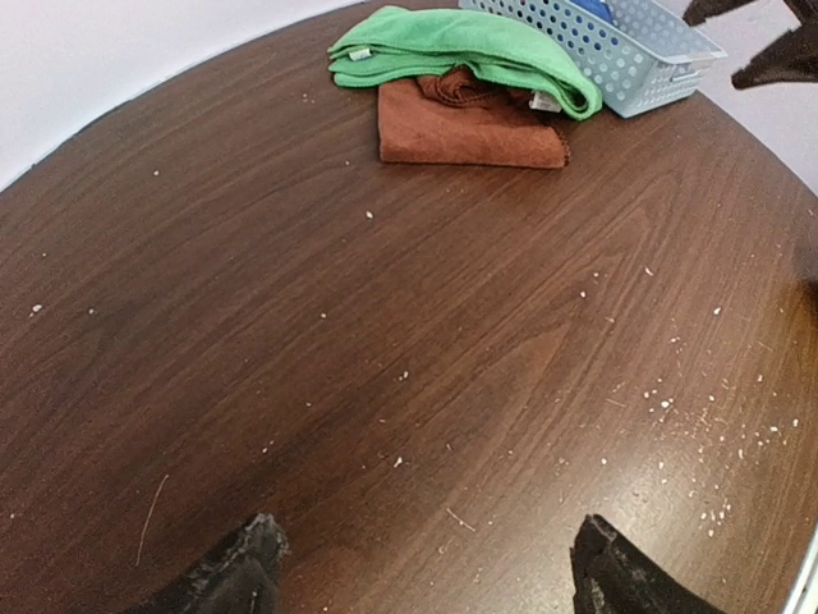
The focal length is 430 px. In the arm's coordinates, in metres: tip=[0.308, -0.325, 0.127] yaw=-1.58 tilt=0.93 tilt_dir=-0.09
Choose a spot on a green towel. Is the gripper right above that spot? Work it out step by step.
Green towel: at (399, 44)
Where the gripper would land: (397, 539)
Gap right in the picture ~ -0.014 m
Gap up in the picture ~ 0.367 m
Picture right, in the arm's axes = (cos(yaw), sin(yaw)) = (cos(-1.58), sin(-1.58)) = (-0.009, -1.000)
Picture up, in the arm's axes = (-sin(yaw), cos(yaw)) = (1.000, -0.009)
Move = gap right * picture right + gap up * picture up = -0.014 * (-0.009, -1.000) + 0.367 * (1.000, -0.009) = (0.367, 0.011) m
New position = tip + move = (0.308, -0.325) + (0.367, 0.011) = (0.675, -0.314) m
Distance to move = sqrt(0.367**2 + 0.011**2) = 0.367 m
Lined up (within 0.02 m)? 0.367 >= 0.02, so no
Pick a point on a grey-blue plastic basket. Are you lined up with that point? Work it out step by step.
Grey-blue plastic basket: at (648, 60)
Where the gripper would land: (397, 539)
Gap right in the picture ~ 0.209 m
Gap up in the picture ~ 0.357 m
Picture right, in the arm's axes = (cos(yaw), sin(yaw)) = (cos(-1.58), sin(-1.58)) = (-0.009, -1.000)
Picture up, in the arm's axes = (-sin(yaw), cos(yaw)) = (1.000, -0.009)
Move = gap right * picture right + gap up * picture up = 0.209 * (-0.009, -1.000) + 0.357 * (1.000, -0.009) = (0.355, -0.212) m
New position = tip + move = (0.308, -0.325) + (0.355, -0.212) = (0.663, -0.537) m
Distance to move = sqrt(0.355**2 + (-0.212)**2) = 0.413 m
Lined up (within 0.02 m)? 0.413 >= 0.02, so no
